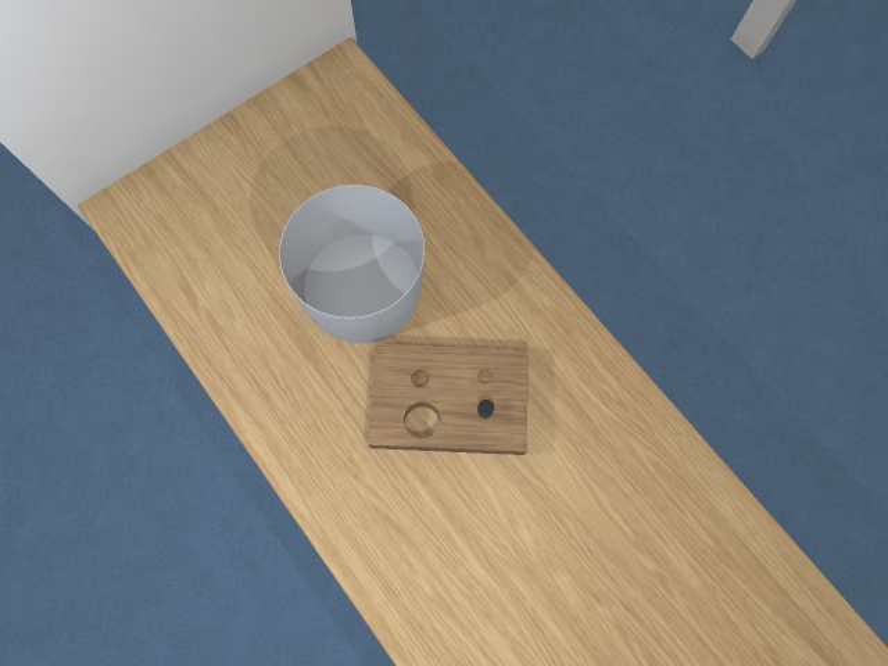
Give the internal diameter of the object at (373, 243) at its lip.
0.18 metres
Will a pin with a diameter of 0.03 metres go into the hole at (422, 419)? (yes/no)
yes
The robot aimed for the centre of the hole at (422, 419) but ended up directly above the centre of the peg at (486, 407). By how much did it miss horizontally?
0.09 metres
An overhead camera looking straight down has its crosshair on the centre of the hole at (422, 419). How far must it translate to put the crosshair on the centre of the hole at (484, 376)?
0.10 metres
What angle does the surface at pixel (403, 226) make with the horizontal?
87°
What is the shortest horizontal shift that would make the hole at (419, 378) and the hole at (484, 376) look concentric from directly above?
0.09 metres
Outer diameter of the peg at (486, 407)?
0.02 metres
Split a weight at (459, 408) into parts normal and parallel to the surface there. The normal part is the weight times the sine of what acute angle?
90°
